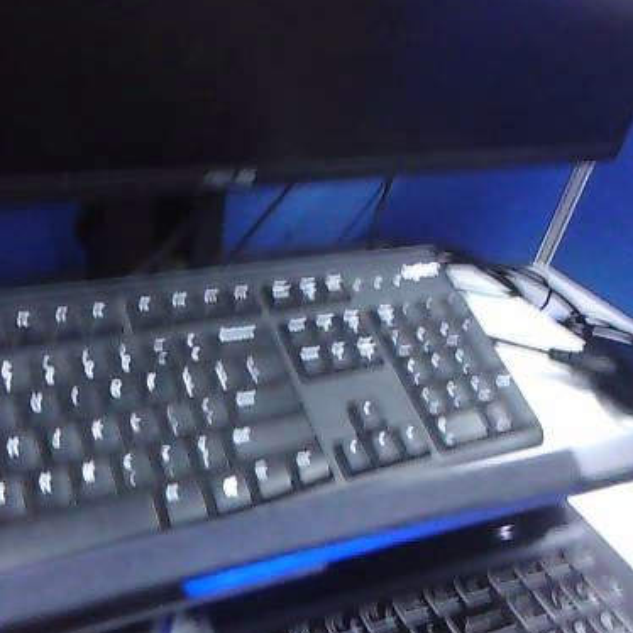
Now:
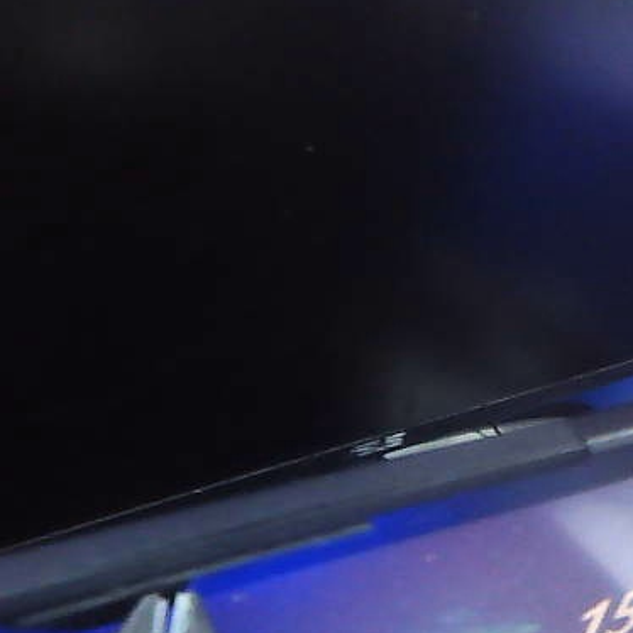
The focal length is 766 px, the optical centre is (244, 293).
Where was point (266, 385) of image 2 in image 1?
[122, 96]
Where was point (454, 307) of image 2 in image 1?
[295, 62]
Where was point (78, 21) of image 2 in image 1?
out of view
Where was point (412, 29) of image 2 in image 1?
out of view
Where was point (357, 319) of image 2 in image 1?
[205, 51]
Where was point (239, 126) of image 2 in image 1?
out of view
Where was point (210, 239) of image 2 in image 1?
out of view
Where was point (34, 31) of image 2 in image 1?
out of view
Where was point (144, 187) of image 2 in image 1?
out of view
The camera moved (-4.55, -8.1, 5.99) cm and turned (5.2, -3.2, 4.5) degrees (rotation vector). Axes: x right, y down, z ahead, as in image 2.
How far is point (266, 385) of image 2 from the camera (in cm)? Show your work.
In image 1: (122, 96)
Lens distortion: small
With the camera's turn undone = (122, 96) rotated by (-5.2, 3.2, -4.5) degrees = (155, 178)
Parallax in y = 178 - 385 = -207 px
Pixels from centre = 178 - 293 = -115 px
Depth = (focal length * move down - pixels from centre * move ahead) / parallax = (766 * (-8.1) - (-115) * 5.99) / (-207) = (-6204.6 - (-688.85)) / (-207) = -5515.75 / (-207) = 26.6 cm
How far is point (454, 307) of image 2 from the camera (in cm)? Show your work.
In image 1: (295, 62)
Lens distortion: small
With the camera's turn undone = (295, 62) rotated by (-5.2, 3.2, -4.5) degrees = (321, 130)
Parallax in y = 130 - 307 = -177 px
Pixels from centre = 130 - 293 = -163 px
Depth = (focal length * move down - pixels from centre * move ahead) / parallax = (766 * (-8.1) - (-163) * 5.99) / (-177) = (-6204.6 - (-976.37)) / (-177) = -5228.23 / (-177) = 29.5 cm
